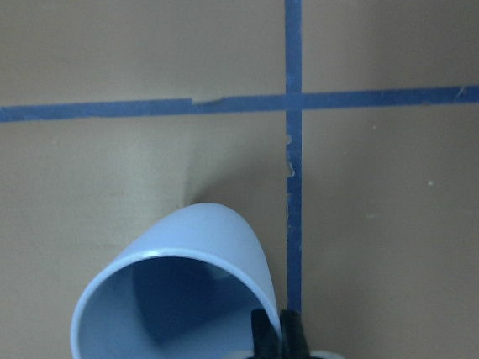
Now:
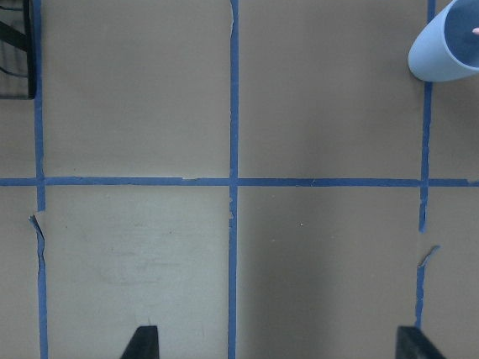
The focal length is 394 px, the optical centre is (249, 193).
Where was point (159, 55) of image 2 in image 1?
out of view
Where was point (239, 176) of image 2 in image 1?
[304, 89]
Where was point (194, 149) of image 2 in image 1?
[211, 36]
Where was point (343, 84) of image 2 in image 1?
out of view
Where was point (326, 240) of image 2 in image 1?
[476, 210]
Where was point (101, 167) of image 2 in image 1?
[35, 86]
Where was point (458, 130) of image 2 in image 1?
out of view
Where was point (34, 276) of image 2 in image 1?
out of view
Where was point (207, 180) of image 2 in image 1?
[240, 100]
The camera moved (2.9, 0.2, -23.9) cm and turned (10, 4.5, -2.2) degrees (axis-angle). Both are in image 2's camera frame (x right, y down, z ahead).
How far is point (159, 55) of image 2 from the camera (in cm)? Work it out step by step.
Same point in image 1: out of view, so can't triangulate
Estimated depth: about 47.2 cm
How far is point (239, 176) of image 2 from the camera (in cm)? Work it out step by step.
Same point in image 1: (304, 89)
Lens distortion: small
Corrected for the turn = (304, 89) rotated by (-10, -4.5, 2.2) degrees = (274, 162)
Shift in x = 274 - 239 = 35 px
Pixels from centre = 274 - 249 = 25 px
Depth = (focal length * move right - pixels from centre * move ahead) / shift = (394 * 2.9 - 25 * (-23.9)) / 35 = (1142.6 - (-597.5)) / 35 = 1740.1 / 35 = 49.7 cm
